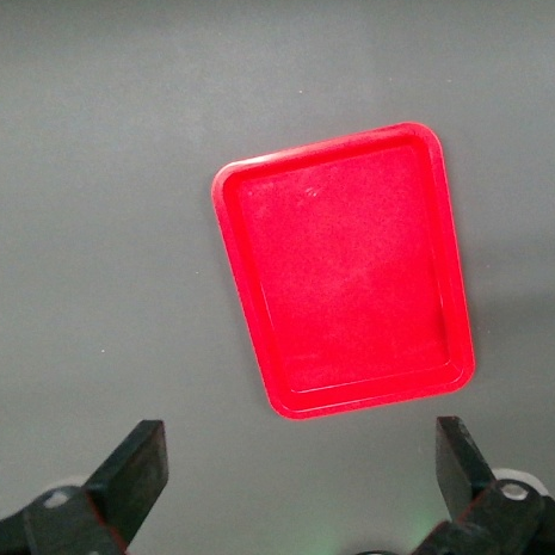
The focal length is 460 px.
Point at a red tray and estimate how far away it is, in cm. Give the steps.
Position in the image: (337, 227)
Edges: (320, 143), (378, 404)
Apparent span = sqrt((378 - 320)**2 + (404 - 143)**2) = 267 px
Actual span ~ 33.2 cm
Depth = focal length * actual span / apparent span = 460 * 33.2 / 267 = 57.2 cm
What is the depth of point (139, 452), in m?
0.131
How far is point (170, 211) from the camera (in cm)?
55.9
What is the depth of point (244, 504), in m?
0.661
